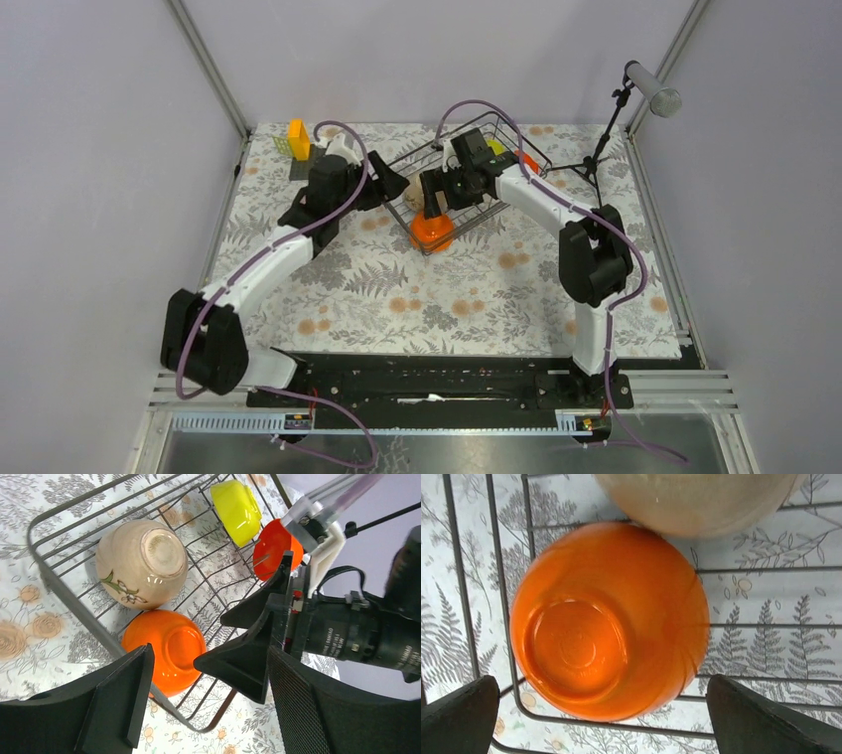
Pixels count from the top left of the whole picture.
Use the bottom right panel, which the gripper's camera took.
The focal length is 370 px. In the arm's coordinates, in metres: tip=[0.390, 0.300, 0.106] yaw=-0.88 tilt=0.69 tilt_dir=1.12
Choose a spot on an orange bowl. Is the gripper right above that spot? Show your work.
Orange bowl: at (606, 620)
Spot straight below the gripper: (617, 666)
Gap right in the image ≈ -0.004 m
Gap up in the image ≈ 0.022 m
Image right, in the arm's axes = (cos(yaw), sin(yaw)) = (cos(-0.88), sin(-0.88)) = (0.637, -0.771)
Image up, in the arm's axes = (-sin(yaw), cos(yaw)) = (0.771, 0.637)
Move = gap right · image right + gap up · image up = -0.004 · (0.637, -0.771) + 0.022 · (0.771, 0.637) = (0.014, 0.017) m
Target = tip + move = (0.390, 0.300) + (0.014, 0.017) = (0.404, 0.317) m
Length of the move = √(0.014² + 0.017²) = 0.022 m
Lined up (within 0.02 m)? 0.022 ≥ 0.02, so no
